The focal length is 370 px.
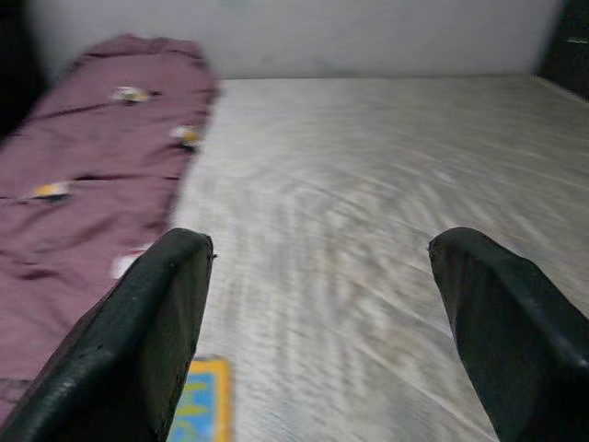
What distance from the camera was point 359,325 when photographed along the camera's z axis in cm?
52.6

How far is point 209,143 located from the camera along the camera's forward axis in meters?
0.95

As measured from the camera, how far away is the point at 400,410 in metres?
0.43

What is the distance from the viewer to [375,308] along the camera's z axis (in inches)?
21.56

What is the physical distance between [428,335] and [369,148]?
0.54m

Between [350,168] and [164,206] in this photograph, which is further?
[350,168]

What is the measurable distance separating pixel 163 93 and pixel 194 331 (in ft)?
3.85

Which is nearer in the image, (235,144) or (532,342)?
(532,342)

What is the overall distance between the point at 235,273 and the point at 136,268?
538 mm

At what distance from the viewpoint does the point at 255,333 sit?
515 millimetres

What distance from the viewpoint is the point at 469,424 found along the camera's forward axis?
0.42 meters

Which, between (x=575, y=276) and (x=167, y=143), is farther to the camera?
(x=167, y=143)

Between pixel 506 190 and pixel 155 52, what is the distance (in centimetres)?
112.6

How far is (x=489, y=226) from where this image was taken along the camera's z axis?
700 millimetres

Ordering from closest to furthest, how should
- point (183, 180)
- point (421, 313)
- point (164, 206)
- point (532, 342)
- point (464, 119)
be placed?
point (532, 342) < point (421, 313) < point (164, 206) < point (183, 180) < point (464, 119)

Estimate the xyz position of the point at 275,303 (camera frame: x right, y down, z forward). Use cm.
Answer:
(-2.9, 12.6, 55.6)

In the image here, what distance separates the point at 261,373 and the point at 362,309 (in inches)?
6.72

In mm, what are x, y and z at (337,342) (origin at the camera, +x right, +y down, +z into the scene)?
(57, 166, 504)

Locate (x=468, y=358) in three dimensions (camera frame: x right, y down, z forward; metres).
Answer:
(0.040, 0.032, 0.087)

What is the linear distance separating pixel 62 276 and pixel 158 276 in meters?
0.59

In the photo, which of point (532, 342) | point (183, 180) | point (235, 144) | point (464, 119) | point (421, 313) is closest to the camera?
point (532, 342)

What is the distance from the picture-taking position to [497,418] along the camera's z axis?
7.5cm

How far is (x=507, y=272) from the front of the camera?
0.241 feet
